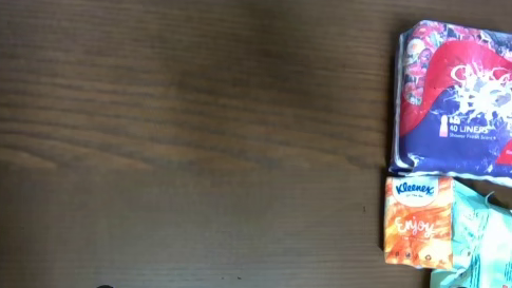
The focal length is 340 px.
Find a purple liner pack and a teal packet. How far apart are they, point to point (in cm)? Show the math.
Purple liner pack: at (473, 104), depth ≈ 26.4 cm
Teal packet: at (487, 226), depth ≈ 28.6 cm
Offset across the image ≈ 10.0 cm
Depth offset = 28.6 - 26.4 = 2.2 cm
Distance = √(offset across the image² + depth offset²) = √(10.0² + 2.2²) = 10.2 cm
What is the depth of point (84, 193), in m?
0.272
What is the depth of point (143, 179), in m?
0.280
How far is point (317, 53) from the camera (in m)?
0.312
